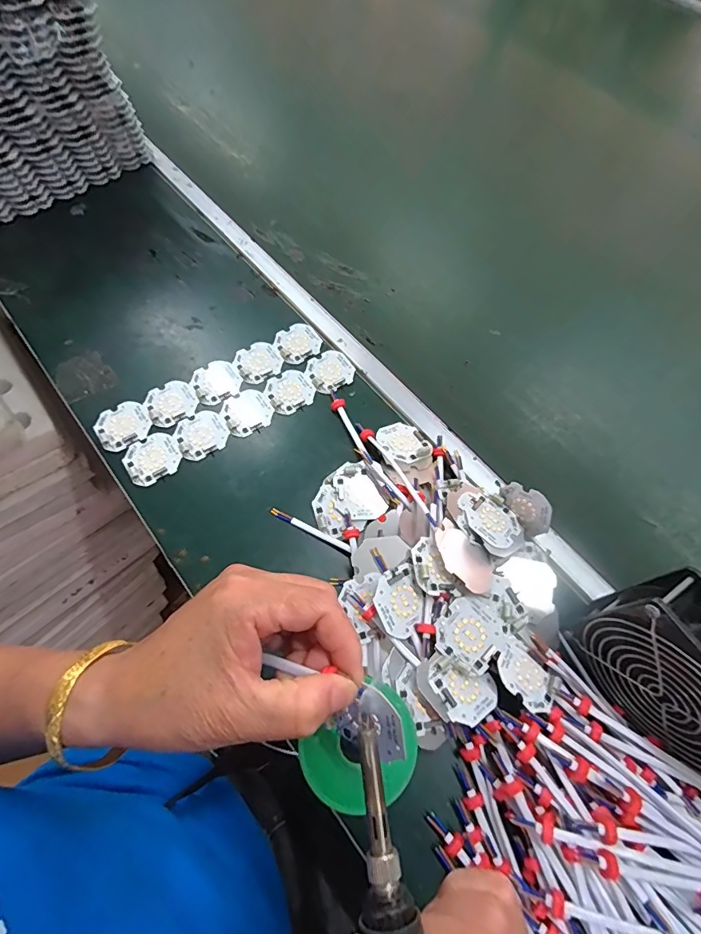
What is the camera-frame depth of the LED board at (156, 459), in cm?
40.9
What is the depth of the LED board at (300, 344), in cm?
48.0
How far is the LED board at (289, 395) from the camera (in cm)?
45.3
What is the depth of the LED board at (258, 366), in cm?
46.5
